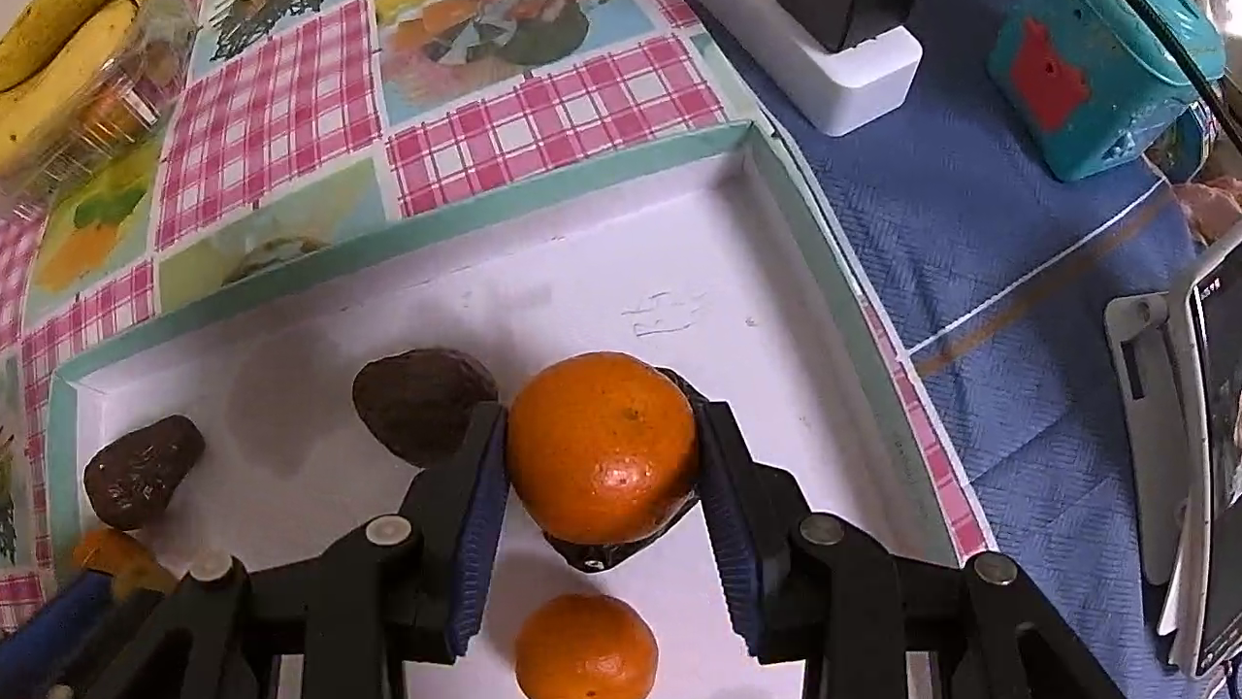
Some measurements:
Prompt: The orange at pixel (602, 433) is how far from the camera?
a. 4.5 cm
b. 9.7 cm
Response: b

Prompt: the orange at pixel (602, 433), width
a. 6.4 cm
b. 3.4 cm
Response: b

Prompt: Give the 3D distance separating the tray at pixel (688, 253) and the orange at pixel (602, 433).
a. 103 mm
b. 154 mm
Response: a

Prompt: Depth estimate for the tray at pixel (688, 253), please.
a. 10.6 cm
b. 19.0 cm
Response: b

